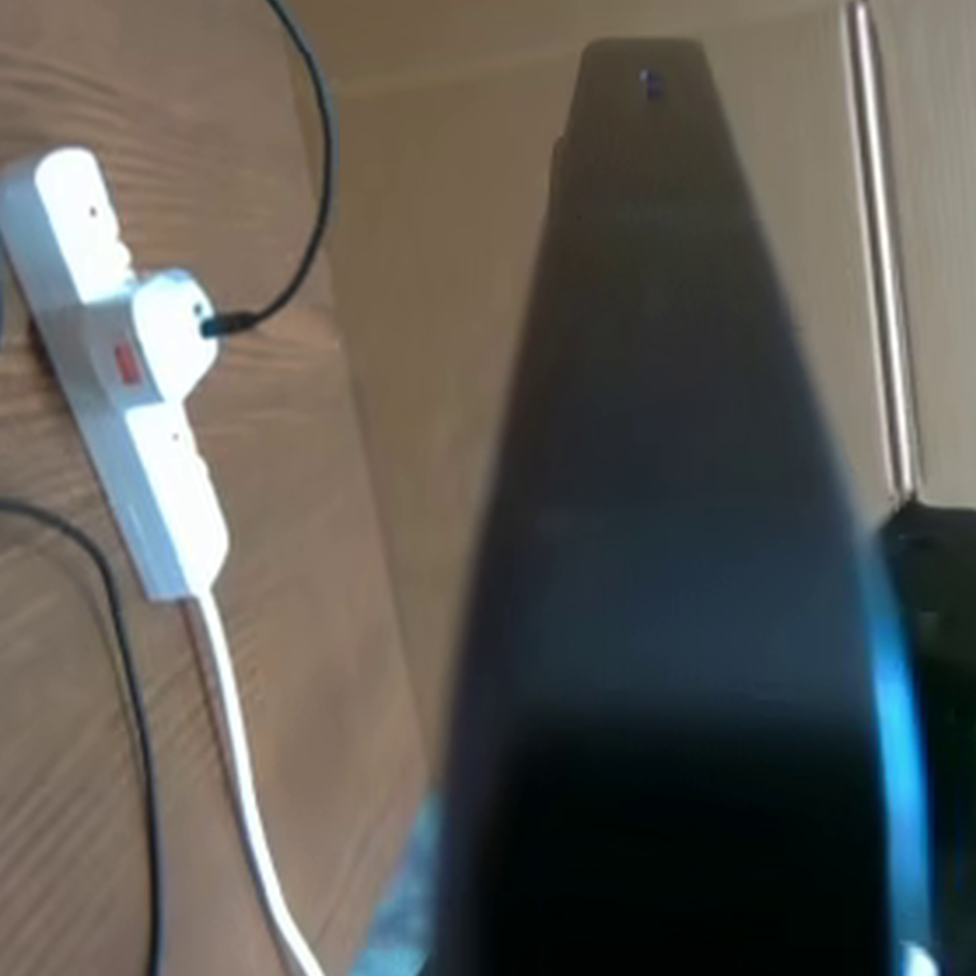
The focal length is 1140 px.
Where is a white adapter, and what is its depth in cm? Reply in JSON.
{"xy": [131, 344], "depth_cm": 46.4}
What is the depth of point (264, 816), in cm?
63.4
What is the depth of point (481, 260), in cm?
91.3
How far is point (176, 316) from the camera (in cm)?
48.5
